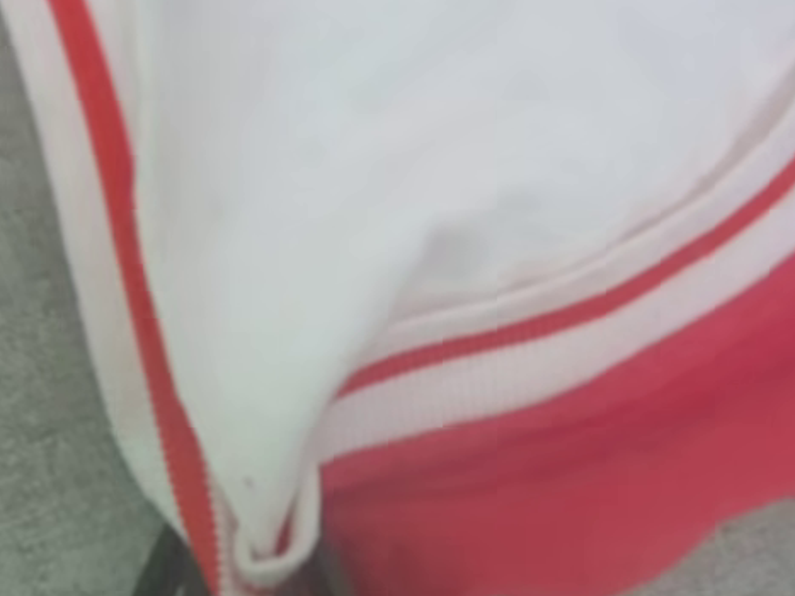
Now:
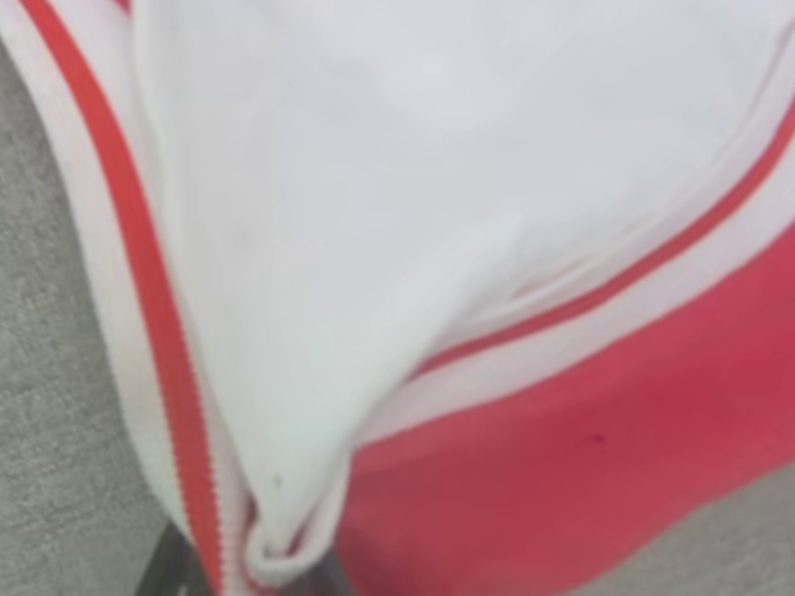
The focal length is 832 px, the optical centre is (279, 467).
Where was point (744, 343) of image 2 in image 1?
out of view
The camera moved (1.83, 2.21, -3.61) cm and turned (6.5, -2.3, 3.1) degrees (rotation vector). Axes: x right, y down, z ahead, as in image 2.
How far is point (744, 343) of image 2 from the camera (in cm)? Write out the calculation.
Same point in image 1: out of view, so can't triangulate
Depth by eye: about 15.0 cm
